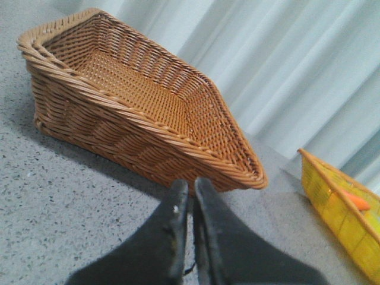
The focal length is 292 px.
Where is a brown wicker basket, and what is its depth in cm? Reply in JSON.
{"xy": [136, 95], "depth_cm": 40.6}
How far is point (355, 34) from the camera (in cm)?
70.5
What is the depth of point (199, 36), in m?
0.643
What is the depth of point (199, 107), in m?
0.472
